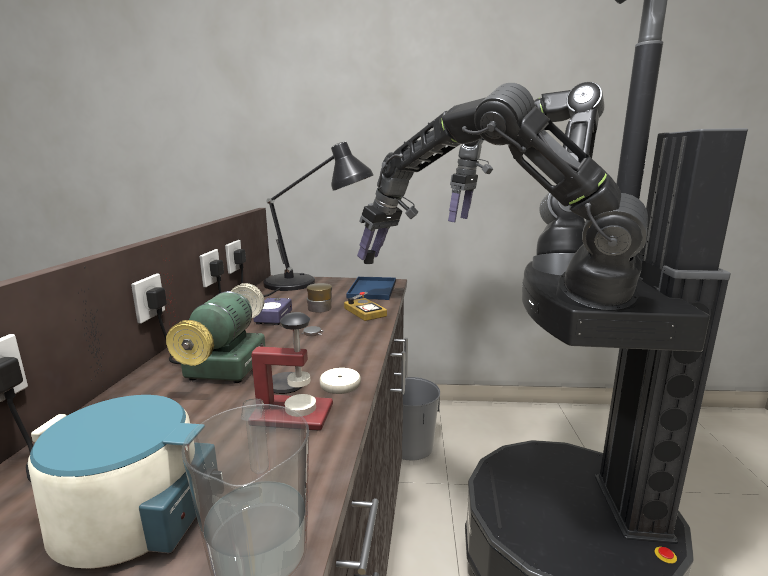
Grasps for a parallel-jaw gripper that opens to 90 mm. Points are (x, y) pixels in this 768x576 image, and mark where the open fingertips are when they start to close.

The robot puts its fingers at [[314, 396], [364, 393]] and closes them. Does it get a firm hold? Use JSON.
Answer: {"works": false, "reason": "slips"}

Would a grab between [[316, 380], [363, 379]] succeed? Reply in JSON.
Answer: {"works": true}

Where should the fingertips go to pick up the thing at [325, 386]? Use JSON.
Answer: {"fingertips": [[316, 384], [364, 382]]}

